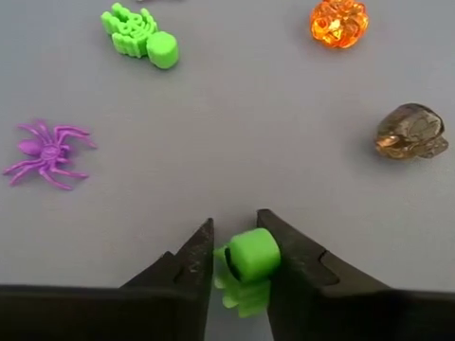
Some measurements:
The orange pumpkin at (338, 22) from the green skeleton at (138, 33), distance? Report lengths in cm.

7 cm

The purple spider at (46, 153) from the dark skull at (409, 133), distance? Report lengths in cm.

12 cm

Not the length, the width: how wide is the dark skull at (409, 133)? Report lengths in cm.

2 cm

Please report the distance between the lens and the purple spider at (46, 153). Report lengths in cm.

10 cm

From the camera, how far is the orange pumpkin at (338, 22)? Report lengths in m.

0.11 m

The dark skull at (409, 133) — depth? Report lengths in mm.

100 mm

